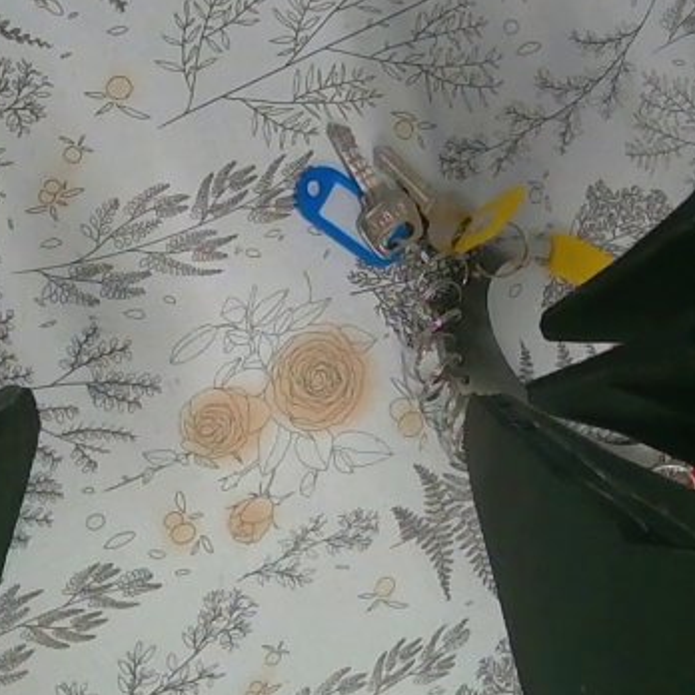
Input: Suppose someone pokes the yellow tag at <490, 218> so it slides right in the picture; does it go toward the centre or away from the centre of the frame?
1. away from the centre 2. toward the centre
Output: 1
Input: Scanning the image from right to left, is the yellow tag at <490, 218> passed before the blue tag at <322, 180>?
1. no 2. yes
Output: 2
